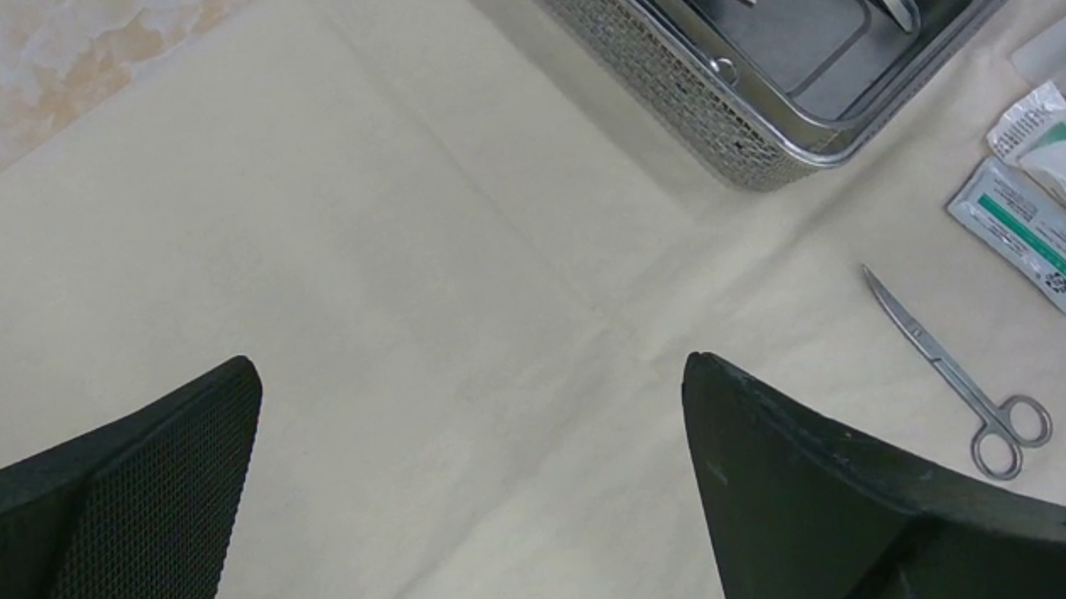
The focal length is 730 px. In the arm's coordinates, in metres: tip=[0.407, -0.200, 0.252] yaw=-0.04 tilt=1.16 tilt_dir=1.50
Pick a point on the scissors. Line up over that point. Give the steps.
Scissors: pixel (994, 412)
Spot straight below the gripper: (443, 446)
Gap right in the picture: about 0.300 m
Gap up in the picture: about 0.019 m
Picture right, in the arm's axes = (cos(yaw), sin(yaw)) = (cos(-0.04), sin(-0.04)) = (0.999, -0.040)
Picture up, in the arm's axes = (-sin(yaw), cos(yaw)) = (0.040, 0.999)
Move = gap right * picture right + gap up * picture up = 0.300 * (0.999, -0.040) + 0.019 * (0.040, 0.999) = (0.300, 0.007) m
New position = tip + move = (0.407, -0.200) + (0.300, 0.007) = (0.707, -0.193) m
Distance to move = sqrt(0.300^2 + 0.007^2) = 0.300 m
Already lined up (within 0.02 m)? 0.300 >= 0.02, so no
